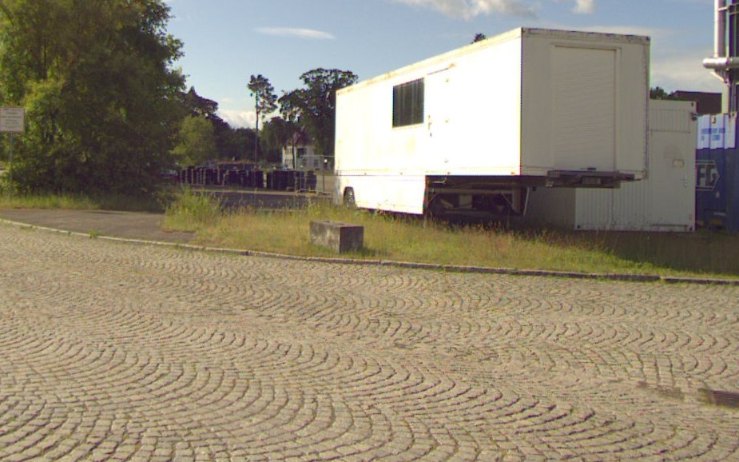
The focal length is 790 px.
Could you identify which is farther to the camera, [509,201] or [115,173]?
[115,173]

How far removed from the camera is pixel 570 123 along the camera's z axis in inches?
566

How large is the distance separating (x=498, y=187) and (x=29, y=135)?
651 inches

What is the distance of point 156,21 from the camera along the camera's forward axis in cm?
3516

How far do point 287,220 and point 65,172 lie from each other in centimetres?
1046

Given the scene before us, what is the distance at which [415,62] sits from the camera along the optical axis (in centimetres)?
1776

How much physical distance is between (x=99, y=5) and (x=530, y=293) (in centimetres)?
1996

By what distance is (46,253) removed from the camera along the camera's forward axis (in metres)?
11.9

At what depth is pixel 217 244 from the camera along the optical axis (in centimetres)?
1392

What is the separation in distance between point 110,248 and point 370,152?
9.10 m

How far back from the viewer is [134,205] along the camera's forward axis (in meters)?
22.5

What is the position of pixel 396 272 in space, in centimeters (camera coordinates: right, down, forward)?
(35, 55, 1165)

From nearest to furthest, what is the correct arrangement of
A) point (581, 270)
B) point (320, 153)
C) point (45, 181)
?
point (581, 270)
point (45, 181)
point (320, 153)

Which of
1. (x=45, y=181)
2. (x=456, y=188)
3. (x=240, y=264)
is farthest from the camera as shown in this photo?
(x=45, y=181)

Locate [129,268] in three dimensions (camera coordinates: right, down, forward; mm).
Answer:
(-3379, 538, 10794)

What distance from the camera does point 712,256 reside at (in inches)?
550

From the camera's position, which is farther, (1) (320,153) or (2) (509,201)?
(1) (320,153)

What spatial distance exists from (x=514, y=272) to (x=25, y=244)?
315 inches

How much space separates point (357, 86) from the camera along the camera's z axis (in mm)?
21361

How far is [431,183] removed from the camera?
59.1 feet

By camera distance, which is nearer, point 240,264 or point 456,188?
point 240,264

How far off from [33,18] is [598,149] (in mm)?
18050

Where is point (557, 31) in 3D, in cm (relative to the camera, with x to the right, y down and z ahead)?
(319, -333, 1406)
